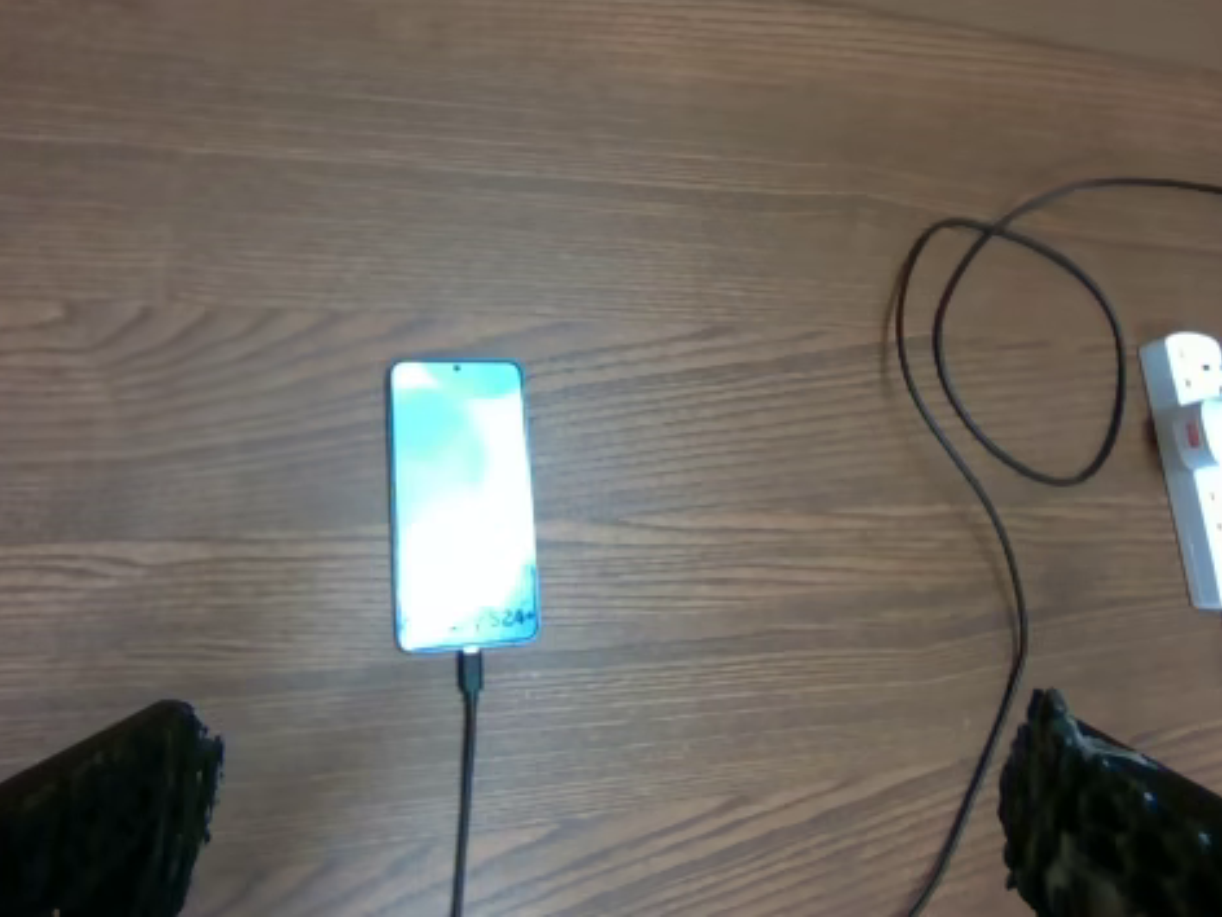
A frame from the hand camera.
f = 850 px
Input: I need the width of the phone. Measure in millimetres. No need to be exact.
Output: 75 millimeters.
Input: Check the length of the phone. Measure in millimetres. No need to be exact.
Output: 156 millimeters.
Input: Give the depth of the phone relative to the camera. Measure in millimetres. No need to be exact.
Output: 463 millimeters.
